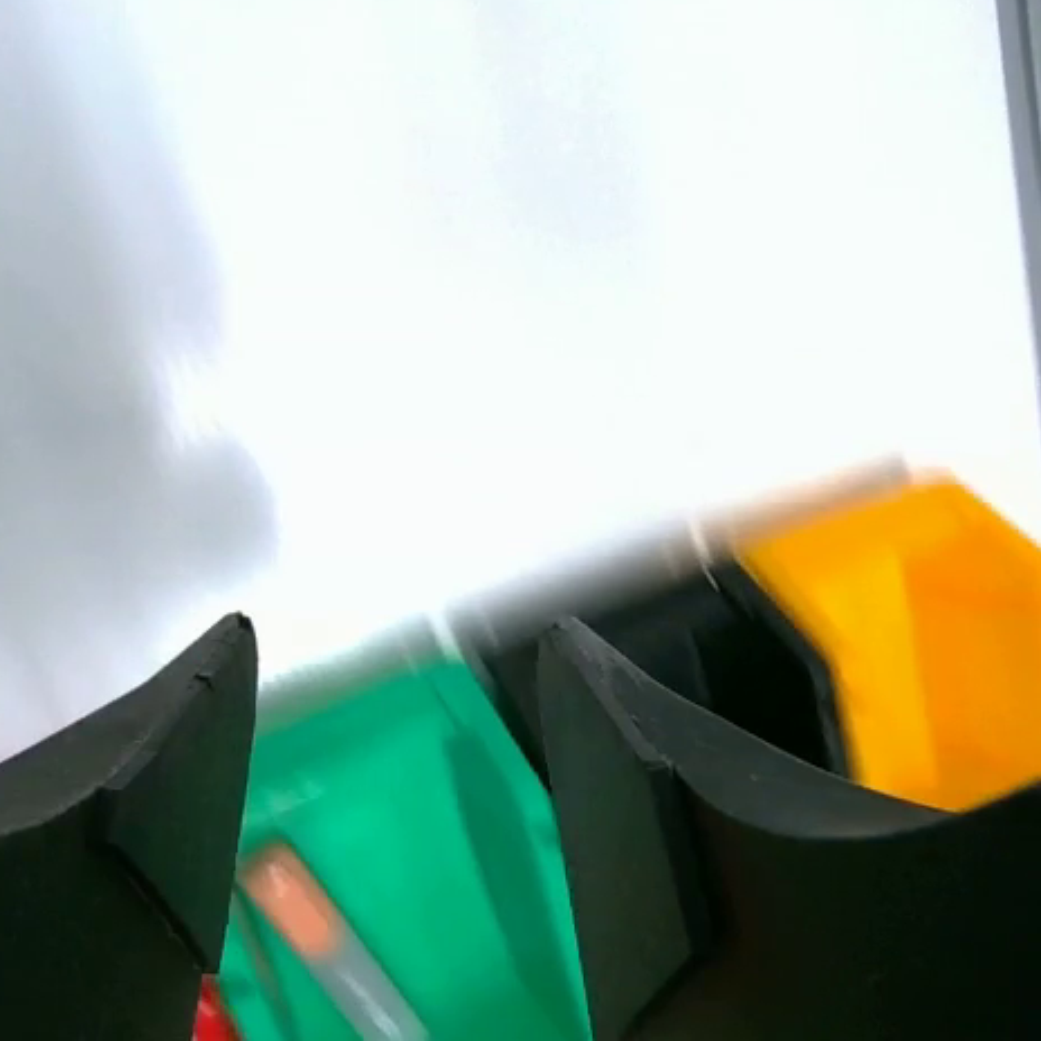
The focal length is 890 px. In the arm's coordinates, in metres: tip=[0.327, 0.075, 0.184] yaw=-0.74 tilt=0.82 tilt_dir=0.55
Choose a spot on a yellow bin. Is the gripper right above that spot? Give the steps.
Yellow bin: at (934, 613)
Where the gripper would land: (253, 531)
Offset right in the picture ≈ 0.325 m
Offset up in the picture ≈ -0.051 m
Picture right, in the arm's axes = (cos(yaw), sin(yaw)) = (cos(-0.74), sin(-0.74)) = (0.738, -0.674)
Picture up, in the arm's axes = (-sin(yaw), cos(yaw)) = (0.674, 0.738)
Move = offset right × picture right + offset up × picture up = 0.325 × (0.738, -0.674) + (-0.051) × (0.674, 0.738) = (0.205, -0.257) m
Target = tip + move = (0.327, 0.075) + (0.205, -0.257) = (0.532, -0.182) m
Length of the move = √(0.205² + (-0.257)²) = 0.329 m
Lined up (within 0.02 m)? 0.329 ≥ 0.02, so no
